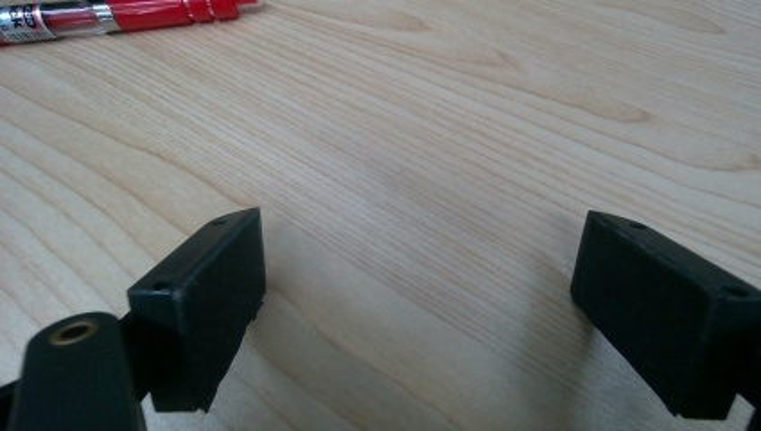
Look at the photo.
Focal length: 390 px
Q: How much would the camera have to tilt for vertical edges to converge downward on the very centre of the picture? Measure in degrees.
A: 28
